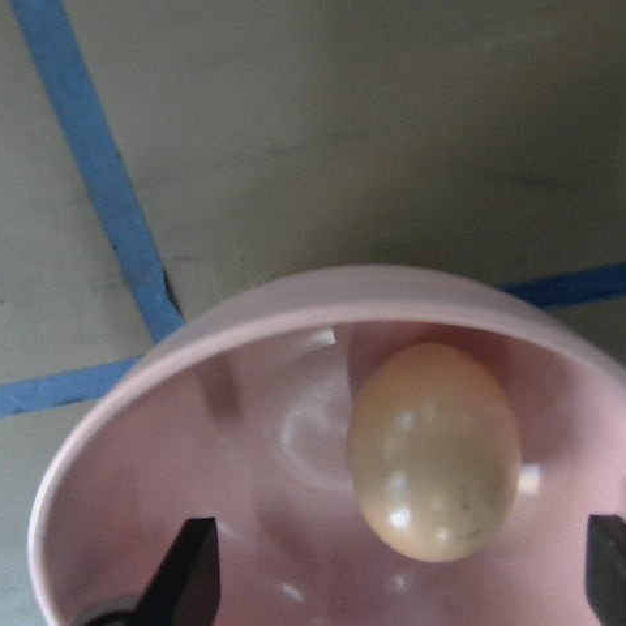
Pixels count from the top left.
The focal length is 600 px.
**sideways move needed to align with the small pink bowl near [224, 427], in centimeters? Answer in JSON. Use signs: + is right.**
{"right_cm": -4.5}

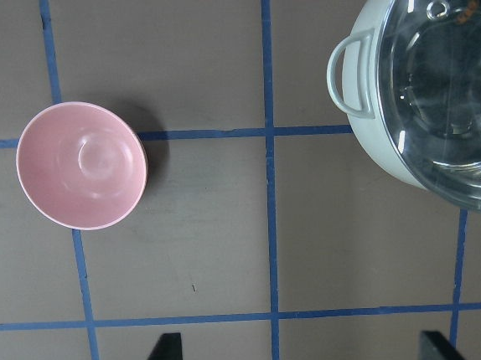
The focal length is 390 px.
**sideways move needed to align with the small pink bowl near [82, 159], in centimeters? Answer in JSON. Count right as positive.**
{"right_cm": -22.7}

